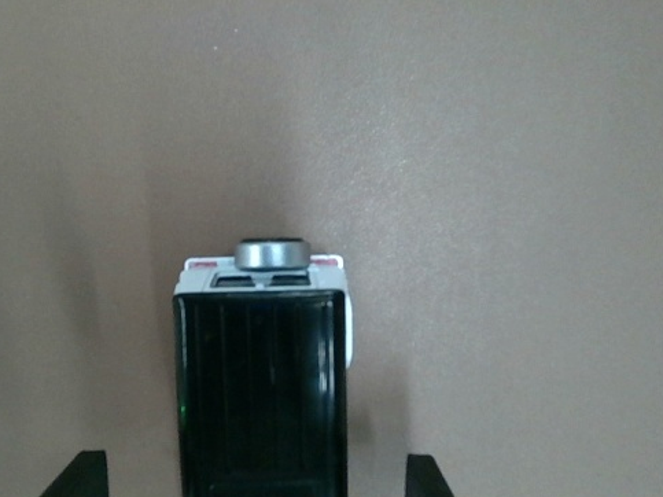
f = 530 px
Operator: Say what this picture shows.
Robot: It shows an object that looks like a toy vehicle, with a shiny black top and a white body, on a plain greyish-brown surface.
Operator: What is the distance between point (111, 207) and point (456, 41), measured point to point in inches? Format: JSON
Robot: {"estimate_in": 5.0}
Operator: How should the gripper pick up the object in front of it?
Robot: Close the fingers gently on its two long sides, as the glossy top could be slippery or scratch.
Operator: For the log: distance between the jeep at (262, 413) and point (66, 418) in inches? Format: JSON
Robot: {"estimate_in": 3.3}
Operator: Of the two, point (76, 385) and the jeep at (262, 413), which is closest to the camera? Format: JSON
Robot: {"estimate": "jeep at (262, 413)"}
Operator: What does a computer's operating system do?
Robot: It manages the hardware and lets other programs run on the computer.
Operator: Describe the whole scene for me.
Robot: What appears to be a toy car with a glossy black roof sits on a plain greyish-brown surface, with a round silver part at its far end. Two dark gripper fingertips show at the bottom edge, one on either side of it. The rest of the surface is empty apart from soft shadows.
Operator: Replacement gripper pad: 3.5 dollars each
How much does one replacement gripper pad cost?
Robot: One pad costs 3.5 dollars.
